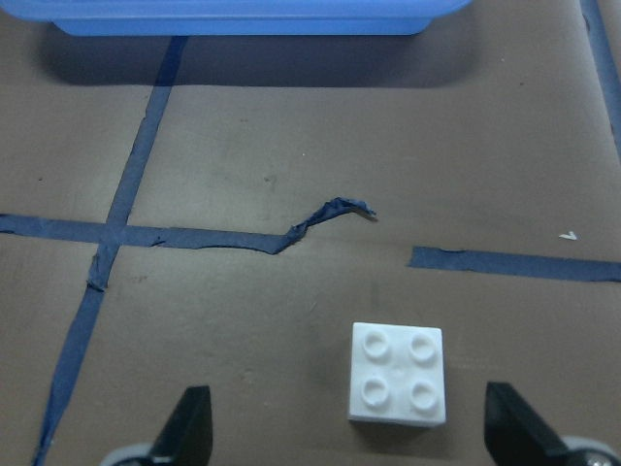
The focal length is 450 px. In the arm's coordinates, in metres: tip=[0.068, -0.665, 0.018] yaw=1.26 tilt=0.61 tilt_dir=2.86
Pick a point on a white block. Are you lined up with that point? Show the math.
White block: at (398, 368)
Going straight down, the gripper lands at: (346, 398)
Error right in the image ~ 0.018 m
Error up in the image ~ 0.008 m
Image right, in the arm's axes = (cos(yaw), sin(yaw)) = (cos(1.26), sin(1.26)) = (0.306, 0.952)
Image up, in the arm's axes = (-sin(yaw), cos(yaw)) = (-0.952, 0.306)
Move = error right * image right + error up * image up = 0.018 * (0.306, 0.952) + 0.008 * (-0.952, 0.306) = (-0.002, 0.020) m
Target = tip + move = (0.068, -0.665) + (-0.002, 0.020) = (0.066, -0.645) m
Length of the move = sqrt((-0.002)**2 + 0.020**2) = 0.02010 m
Lined up (within 0.02 m)? 0.02010 >= 0.02, so no
